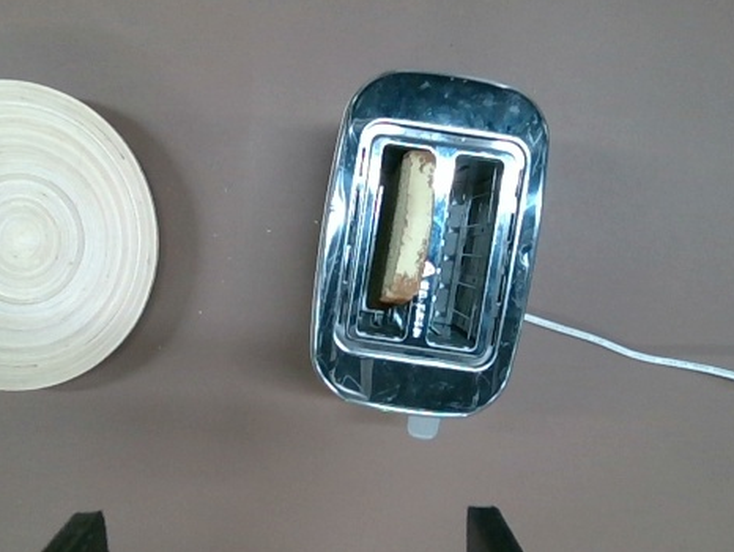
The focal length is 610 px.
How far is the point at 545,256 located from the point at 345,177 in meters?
0.276

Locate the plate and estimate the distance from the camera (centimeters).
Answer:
(8, 234), 59.7 centimeters

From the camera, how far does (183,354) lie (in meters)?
0.621

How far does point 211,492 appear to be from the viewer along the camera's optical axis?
628 mm

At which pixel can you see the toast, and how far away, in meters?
(410, 224), 0.404 meters

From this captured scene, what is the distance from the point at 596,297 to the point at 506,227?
0.230 meters

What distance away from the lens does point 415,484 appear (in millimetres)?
635

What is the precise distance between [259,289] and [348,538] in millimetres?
280

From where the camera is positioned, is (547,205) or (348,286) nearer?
(348,286)

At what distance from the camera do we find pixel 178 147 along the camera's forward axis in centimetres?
61.1

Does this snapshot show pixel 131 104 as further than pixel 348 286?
Yes

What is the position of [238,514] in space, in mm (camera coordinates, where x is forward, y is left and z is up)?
(631, 136, -254)

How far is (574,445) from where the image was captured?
0.639 meters

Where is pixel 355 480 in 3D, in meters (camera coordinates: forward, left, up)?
(0.633, 0.013, -0.214)

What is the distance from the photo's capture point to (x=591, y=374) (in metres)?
0.636

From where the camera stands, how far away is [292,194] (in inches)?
24.30

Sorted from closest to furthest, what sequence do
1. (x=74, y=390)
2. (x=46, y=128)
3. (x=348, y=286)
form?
(x=348, y=286)
(x=46, y=128)
(x=74, y=390)

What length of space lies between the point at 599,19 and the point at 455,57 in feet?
0.474

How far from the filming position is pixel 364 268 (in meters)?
0.447
